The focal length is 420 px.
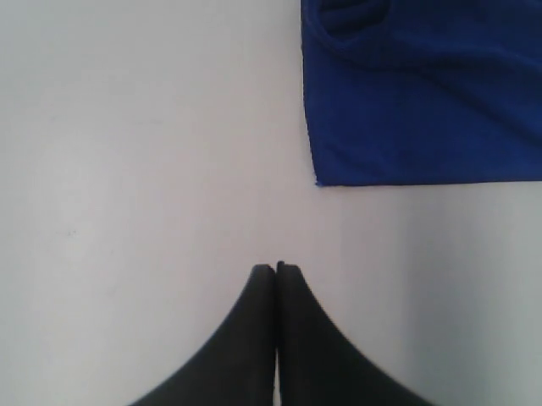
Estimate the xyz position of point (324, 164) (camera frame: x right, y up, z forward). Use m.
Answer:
(0.043, 0.015, 0.326)

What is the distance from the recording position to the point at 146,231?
307 mm

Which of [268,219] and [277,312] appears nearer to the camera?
[277,312]

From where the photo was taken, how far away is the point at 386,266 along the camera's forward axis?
1.062ft

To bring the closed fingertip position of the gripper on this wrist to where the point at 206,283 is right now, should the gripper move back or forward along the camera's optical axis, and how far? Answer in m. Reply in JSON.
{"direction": "forward", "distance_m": 0.185}

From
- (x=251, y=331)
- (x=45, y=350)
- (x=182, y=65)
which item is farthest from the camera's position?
(x=182, y=65)

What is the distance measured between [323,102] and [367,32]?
0.218 feet

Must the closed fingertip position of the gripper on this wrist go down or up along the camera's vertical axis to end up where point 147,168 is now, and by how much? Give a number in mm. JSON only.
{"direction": "up", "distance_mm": 44}

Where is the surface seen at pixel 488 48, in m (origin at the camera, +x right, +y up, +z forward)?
(0.178, 0.110, 0.343)

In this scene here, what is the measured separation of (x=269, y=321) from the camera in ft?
0.284

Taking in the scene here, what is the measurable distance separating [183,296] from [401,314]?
0.164m

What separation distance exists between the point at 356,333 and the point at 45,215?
242mm

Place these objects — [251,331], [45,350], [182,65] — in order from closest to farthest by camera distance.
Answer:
[251,331] → [45,350] → [182,65]

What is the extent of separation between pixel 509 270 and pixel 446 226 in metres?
0.059

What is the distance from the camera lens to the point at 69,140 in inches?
12.31

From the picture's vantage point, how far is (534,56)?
0.348 meters

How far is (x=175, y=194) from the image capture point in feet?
1.032

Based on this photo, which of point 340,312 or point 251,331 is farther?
point 340,312

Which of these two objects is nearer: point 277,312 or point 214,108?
point 277,312

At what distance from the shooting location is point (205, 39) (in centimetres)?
34.0

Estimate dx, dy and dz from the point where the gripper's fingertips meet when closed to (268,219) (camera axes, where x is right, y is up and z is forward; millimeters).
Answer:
(-3, 5, 200)

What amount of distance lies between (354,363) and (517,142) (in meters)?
0.329

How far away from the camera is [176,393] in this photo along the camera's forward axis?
2.41 inches

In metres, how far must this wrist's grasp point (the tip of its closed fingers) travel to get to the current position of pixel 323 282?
0.204

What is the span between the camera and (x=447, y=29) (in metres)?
0.345

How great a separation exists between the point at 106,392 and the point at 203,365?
0.853ft

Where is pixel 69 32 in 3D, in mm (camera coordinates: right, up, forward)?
(-156, 118, 327)
